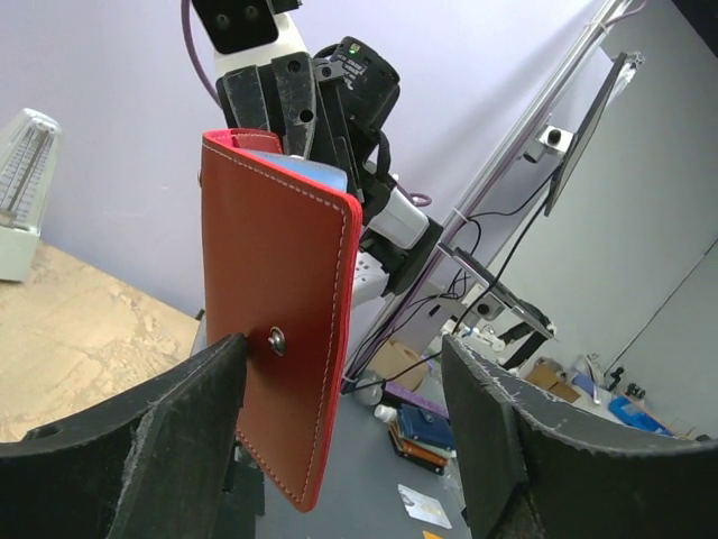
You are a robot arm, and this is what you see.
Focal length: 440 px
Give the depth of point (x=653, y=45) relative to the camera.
2.35m.

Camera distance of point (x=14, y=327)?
0.49m.

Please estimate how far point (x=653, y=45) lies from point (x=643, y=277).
1.37m.

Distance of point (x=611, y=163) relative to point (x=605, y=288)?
0.78m.

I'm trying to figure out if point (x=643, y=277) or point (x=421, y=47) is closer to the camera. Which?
Point (x=421, y=47).

